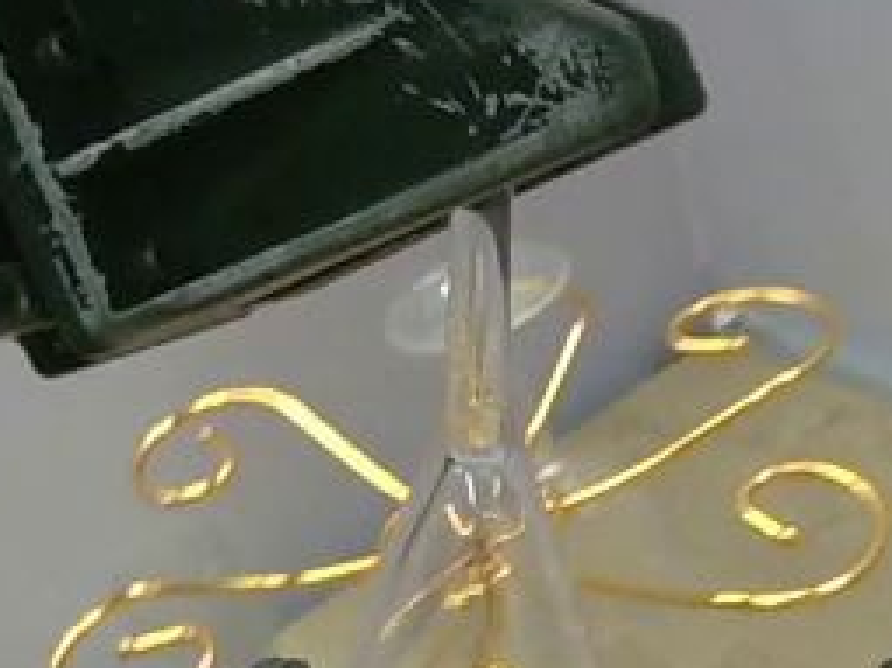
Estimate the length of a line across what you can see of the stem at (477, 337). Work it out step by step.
Actual size ≈ 3.4 cm
Edge pixels: (475, 456), (480, 204)
Size in the image = √((480 − 475)² + (456 − 204)²) = 252 px
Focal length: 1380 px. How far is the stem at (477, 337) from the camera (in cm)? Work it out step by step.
Depth = focal length × actual size / size in the image = 1380 × 3.4 / 252 = 18.6 cm
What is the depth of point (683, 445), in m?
0.934
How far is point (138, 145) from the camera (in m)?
0.182
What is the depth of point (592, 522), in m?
0.917
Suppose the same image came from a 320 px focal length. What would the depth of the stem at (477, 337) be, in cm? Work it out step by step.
Depth = focal length × actual size / size in the image = 320 × 3.4 / 252 = 4.3 cm
